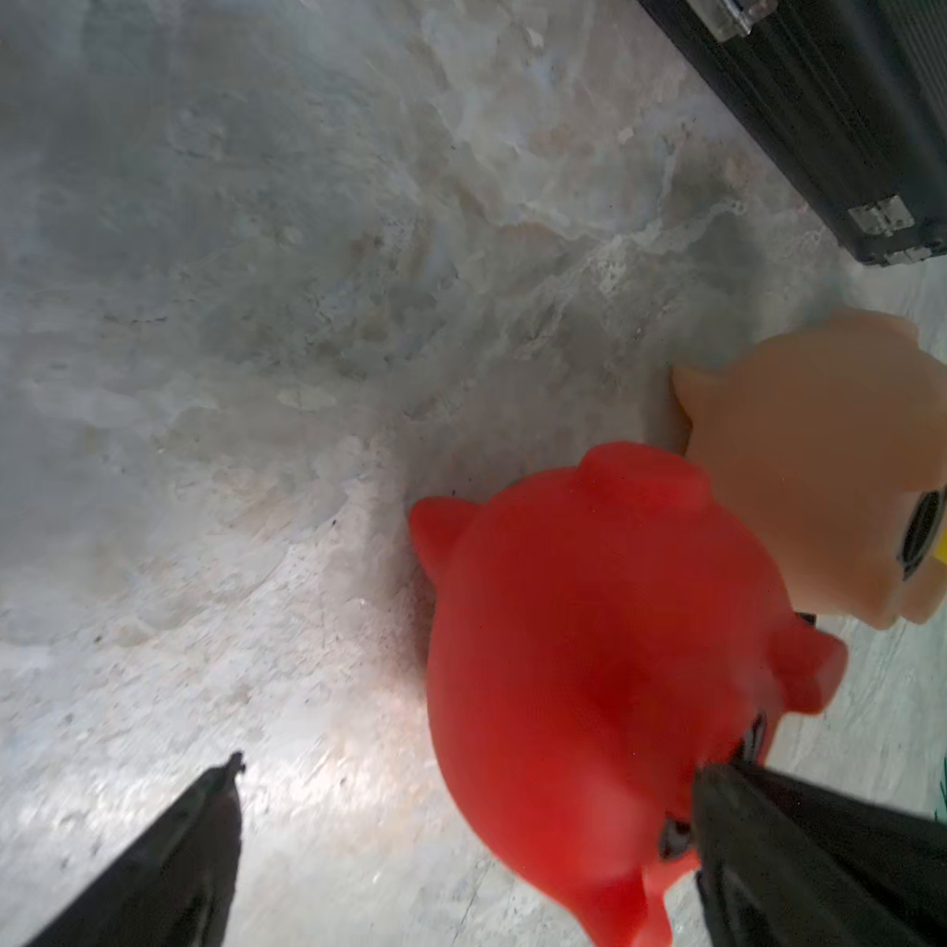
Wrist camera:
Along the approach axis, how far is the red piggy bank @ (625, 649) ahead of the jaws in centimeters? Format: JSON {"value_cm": 3.0}
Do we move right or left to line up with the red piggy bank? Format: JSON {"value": "right"}
